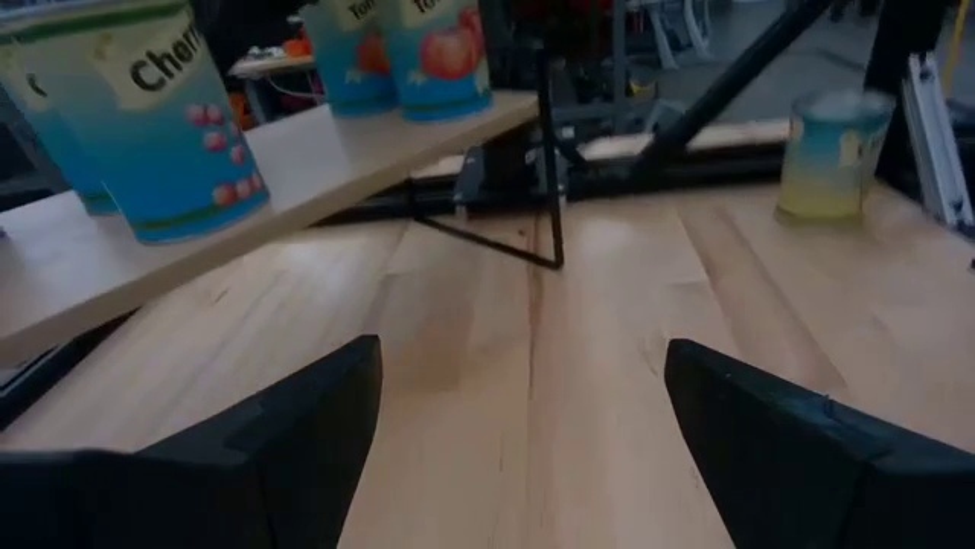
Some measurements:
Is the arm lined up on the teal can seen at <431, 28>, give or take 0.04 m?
no
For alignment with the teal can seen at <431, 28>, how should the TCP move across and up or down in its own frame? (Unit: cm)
left 4.8 cm, up 9.8 cm
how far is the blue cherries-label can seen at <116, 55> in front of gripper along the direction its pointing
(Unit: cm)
11.6 cm
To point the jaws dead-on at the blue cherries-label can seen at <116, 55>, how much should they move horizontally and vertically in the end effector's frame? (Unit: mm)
left 160 mm, up 73 mm
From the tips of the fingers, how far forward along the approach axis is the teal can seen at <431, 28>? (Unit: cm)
24.3 cm
